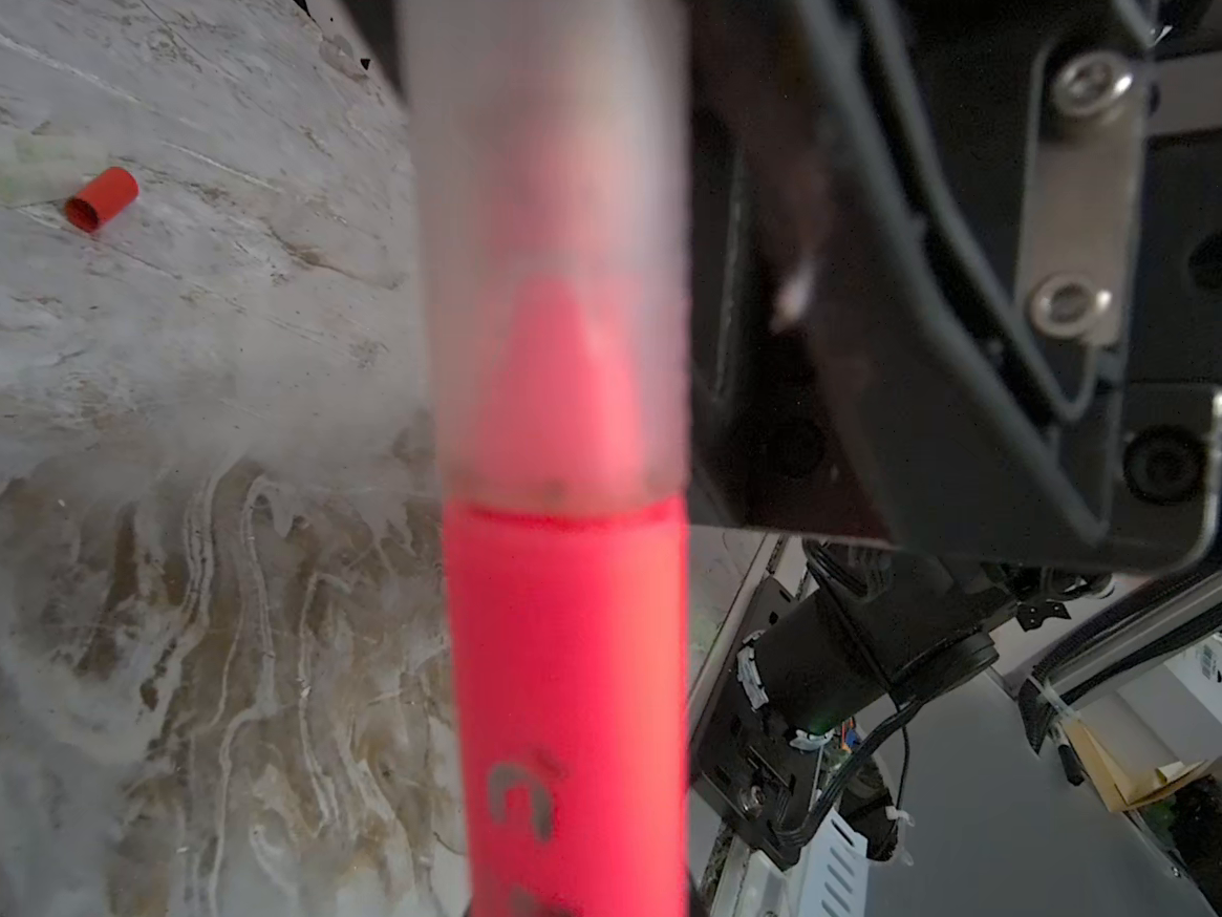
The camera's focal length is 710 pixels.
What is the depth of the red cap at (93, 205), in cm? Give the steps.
Physical span ≈ 3.6 cm
Edges: (73, 223), (131, 175)
Span in the image = √((131 − 73)² + (223 − 175)²) = 75 px
Distance from the camera = focal length × physical span / span in the image = 710 × 3.6 / 75 = 34.1 cm
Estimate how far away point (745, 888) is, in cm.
32.4
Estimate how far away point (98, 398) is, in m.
0.282
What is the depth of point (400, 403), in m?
0.395
